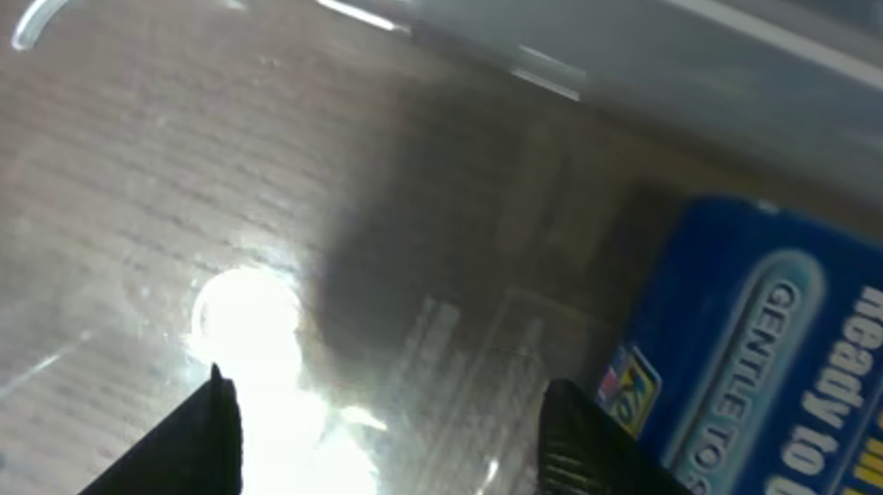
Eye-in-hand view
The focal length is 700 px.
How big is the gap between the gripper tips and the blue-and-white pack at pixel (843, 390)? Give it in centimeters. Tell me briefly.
About 5.6 centimetres from the blue-and-white pack at pixel (843, 390).
